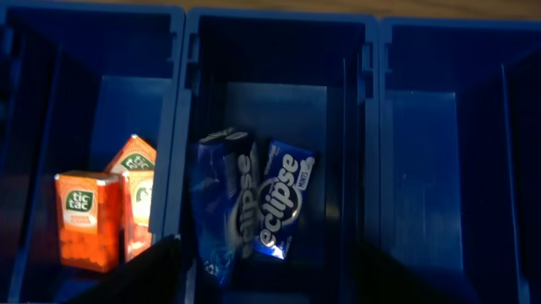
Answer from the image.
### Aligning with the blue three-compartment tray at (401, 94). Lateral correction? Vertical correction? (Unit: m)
Right by 0.100m and up by 0.014m.

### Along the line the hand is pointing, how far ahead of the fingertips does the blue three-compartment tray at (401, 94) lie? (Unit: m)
Approx. 0.140m.

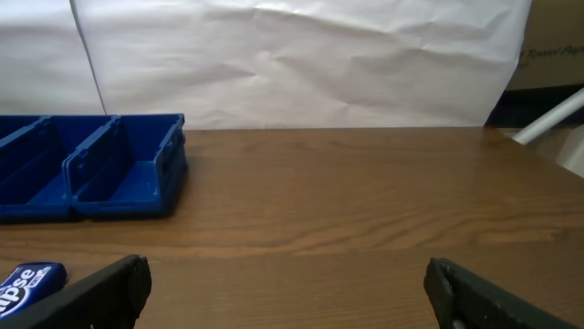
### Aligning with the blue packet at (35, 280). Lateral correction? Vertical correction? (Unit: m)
Left by 0.226m and down by 0.136m.

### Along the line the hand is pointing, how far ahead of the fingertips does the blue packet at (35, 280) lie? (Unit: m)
Approx. 0.105m.

